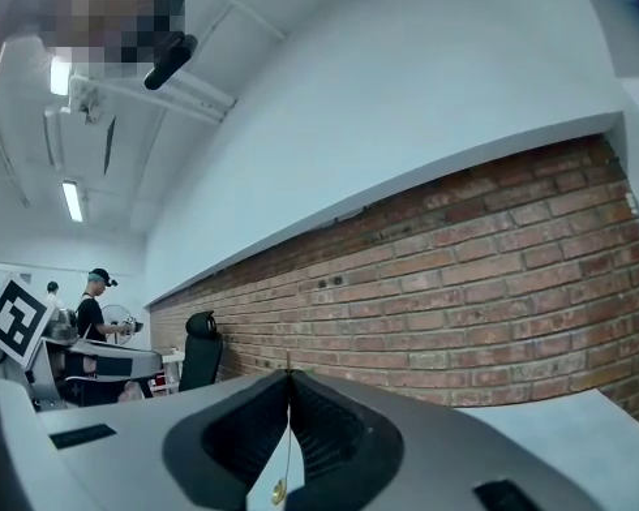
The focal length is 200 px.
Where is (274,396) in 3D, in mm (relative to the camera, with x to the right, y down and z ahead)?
(-22, 74, 86)

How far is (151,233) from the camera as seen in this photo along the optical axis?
298.5 cm

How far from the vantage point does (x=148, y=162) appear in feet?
6.412

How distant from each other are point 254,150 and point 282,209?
0.491 metres

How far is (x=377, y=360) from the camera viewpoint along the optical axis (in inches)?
23.21

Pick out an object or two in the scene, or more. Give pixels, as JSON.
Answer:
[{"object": "spoon", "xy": [279, 492]}]

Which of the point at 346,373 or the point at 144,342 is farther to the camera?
the point at 144,342

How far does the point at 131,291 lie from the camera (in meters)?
2.929

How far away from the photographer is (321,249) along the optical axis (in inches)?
31.45

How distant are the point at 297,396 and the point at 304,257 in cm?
76.1

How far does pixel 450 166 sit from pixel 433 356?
53.3cm

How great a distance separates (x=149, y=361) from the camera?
0.485 feet

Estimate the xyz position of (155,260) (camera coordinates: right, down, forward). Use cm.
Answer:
(-243.2, 2.8, 237.4)

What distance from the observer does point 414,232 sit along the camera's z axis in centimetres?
60.1

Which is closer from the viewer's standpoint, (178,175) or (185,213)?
(185,213)

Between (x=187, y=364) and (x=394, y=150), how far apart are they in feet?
5.162

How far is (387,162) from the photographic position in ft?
1.766

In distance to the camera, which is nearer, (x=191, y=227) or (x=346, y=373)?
(x=346, y=373)
